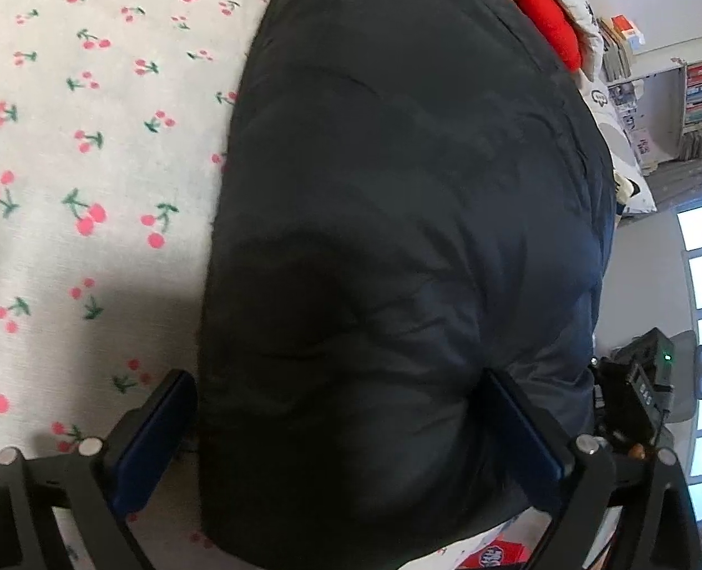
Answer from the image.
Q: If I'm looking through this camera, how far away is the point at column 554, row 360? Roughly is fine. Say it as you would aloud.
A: Twelve centimetres
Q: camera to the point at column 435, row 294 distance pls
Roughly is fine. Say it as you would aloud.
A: Nine centimetres
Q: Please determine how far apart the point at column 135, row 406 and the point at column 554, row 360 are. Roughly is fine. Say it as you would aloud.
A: Sixteen centimetres
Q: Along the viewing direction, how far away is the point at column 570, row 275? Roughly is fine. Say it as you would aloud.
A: Eleven centimetres
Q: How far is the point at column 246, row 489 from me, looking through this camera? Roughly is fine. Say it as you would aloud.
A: Eight centimetres
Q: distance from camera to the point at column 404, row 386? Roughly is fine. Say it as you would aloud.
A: Nine centimetres
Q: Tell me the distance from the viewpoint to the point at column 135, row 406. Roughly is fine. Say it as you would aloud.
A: Ten centimetres
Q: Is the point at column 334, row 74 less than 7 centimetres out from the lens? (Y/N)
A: N
